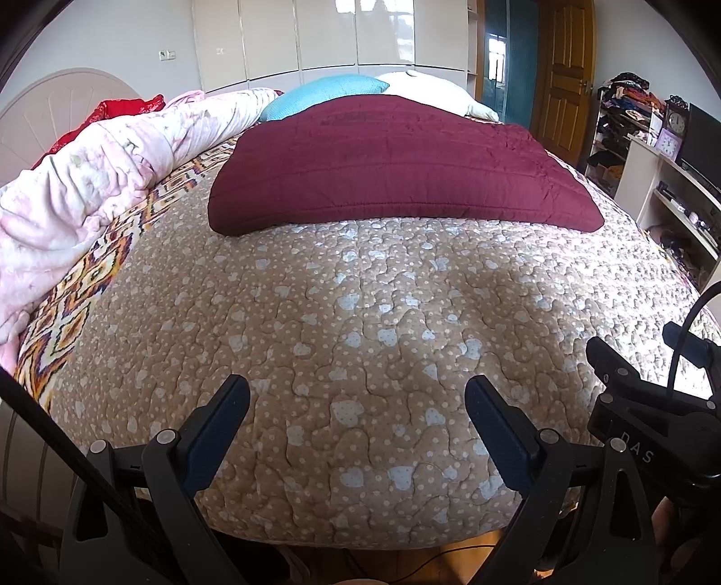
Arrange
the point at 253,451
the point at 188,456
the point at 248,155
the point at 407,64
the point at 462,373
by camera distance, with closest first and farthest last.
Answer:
the point at 188,456 → the point at 253,451 → the point at 462,373 → the point at 248,155 → the point at 407,64

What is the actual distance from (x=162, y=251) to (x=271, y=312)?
213 mm

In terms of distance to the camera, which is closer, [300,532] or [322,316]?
[300,532]

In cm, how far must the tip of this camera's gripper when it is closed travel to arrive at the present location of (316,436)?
5.1

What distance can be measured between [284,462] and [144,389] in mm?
130

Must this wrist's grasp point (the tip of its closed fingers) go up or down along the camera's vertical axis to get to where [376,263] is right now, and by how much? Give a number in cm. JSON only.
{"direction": "up", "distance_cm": 6.8}

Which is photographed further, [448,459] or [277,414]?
[277,414]

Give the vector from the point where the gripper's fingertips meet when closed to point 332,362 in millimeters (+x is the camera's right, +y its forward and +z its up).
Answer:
(-17, 50, -6)

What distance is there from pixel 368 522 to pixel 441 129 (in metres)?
0.460

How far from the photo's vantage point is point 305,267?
25.5 cm

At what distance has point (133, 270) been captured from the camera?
27.5cm

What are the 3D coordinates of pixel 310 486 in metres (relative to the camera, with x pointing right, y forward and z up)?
(-0.026, 0.128, -0.103)

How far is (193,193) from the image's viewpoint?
1.408 ft

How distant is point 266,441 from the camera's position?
14.2 centimetres

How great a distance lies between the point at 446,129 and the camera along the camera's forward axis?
0.348 m

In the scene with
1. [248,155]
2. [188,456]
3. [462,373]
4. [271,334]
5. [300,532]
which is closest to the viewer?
[188,456]

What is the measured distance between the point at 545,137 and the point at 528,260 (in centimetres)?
312.8

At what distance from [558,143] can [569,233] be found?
279.7 centimetres

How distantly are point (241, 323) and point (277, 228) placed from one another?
0.456 feet

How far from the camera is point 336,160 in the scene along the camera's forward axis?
25.9 centimetres

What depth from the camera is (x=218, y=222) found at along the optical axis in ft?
0.910

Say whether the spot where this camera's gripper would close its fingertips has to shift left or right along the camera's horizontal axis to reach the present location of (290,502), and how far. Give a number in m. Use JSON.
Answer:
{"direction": "left", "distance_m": 0.037}

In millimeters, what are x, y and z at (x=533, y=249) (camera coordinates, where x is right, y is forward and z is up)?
(192, 257, 56)

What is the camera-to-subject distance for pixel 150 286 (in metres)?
0.250

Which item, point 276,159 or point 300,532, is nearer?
point 300,532

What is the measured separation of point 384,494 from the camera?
0.123 m

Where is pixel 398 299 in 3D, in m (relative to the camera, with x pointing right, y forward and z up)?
(0.031, 0.216, 0.001)
